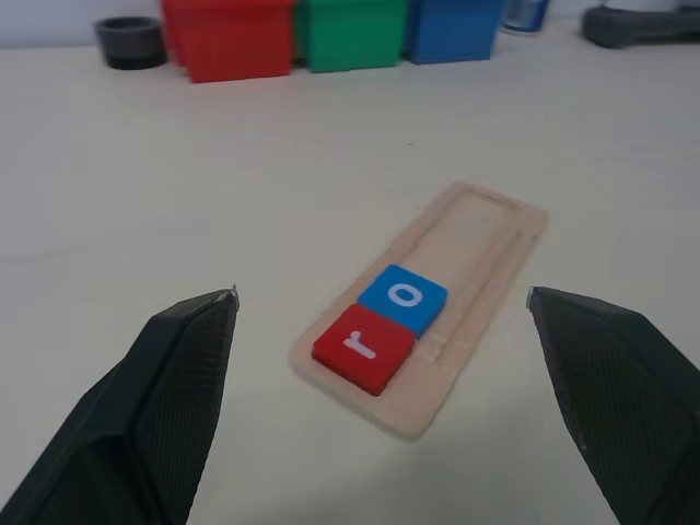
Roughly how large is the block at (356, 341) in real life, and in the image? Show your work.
True span ≈ 3.3 cm
Opposite edges: (332, 325), (397, 368)
Span in pixels = √((397 − 332)² + (368 − 325)²) = 78 px
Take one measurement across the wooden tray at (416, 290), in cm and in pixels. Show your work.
True span ≈ 6.7 cm
Opposite edges: (374, 264), (483, 332)
Span in pixels = √((483 − 374)² + (332 − 264)²) = 128 px
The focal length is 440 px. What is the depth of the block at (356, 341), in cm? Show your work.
Depth = focal length × true span ÷ span in pixels = 440 × 3.3 ÷ 78 = 18.6 cm
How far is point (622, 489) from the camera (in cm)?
7.0
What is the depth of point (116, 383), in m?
0.063
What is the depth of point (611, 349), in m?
0.073
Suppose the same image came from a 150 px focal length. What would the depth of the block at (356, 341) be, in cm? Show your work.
Depth = focal length × true span ÷ span in pixels = 150 × 3.3 ÷ 78 = 6.3 cm
